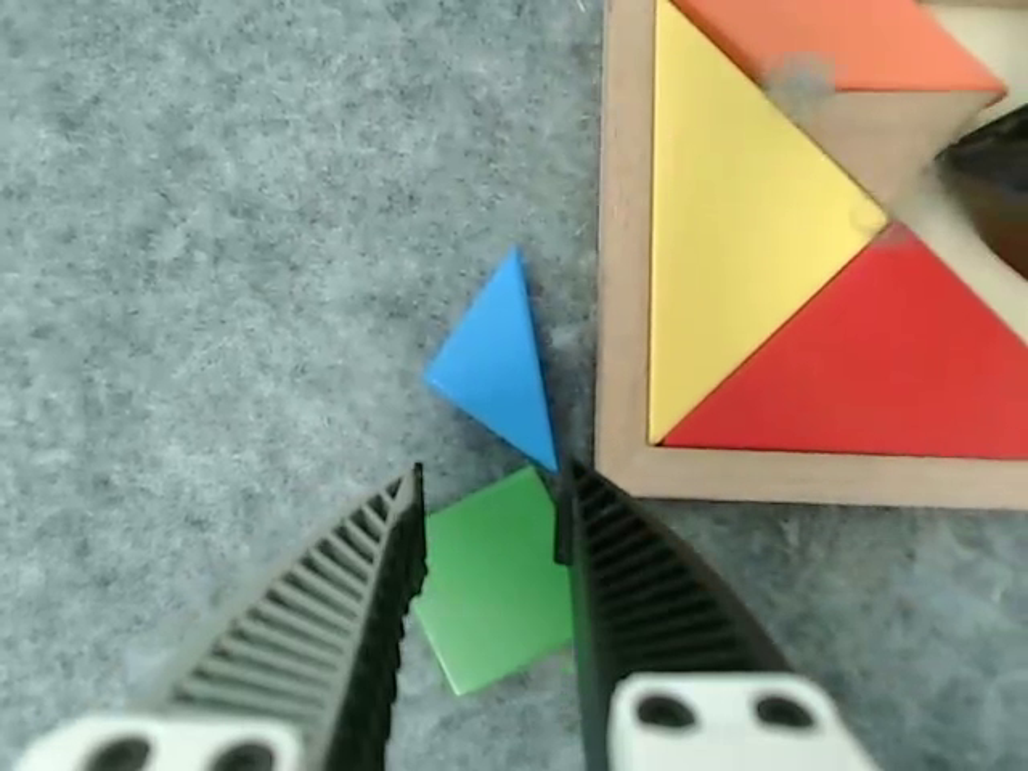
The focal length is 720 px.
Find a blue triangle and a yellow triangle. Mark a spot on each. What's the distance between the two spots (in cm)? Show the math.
Blue triangle: pixel (493, 362), depth: about 15.2 cm
Yellow triangle: pixel (723, 224), depth: about 15.4 cm
Gap in the image plane: about 5.7 cm
Depth gap = 15.4 - 15.2 = 0.2 cm
Straight-line distance = sqrt(gap in the image plane^2 + depth gap^2) = sqrt(5.7^2 + 0.2^2) = 5.7 cm
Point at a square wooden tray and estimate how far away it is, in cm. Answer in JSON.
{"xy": [622, 243], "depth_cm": 15.5}
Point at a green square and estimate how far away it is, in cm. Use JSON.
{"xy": [490, 579], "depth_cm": 15.0}
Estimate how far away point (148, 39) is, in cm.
16.9
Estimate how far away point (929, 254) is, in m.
0.152
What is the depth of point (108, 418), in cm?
16.0
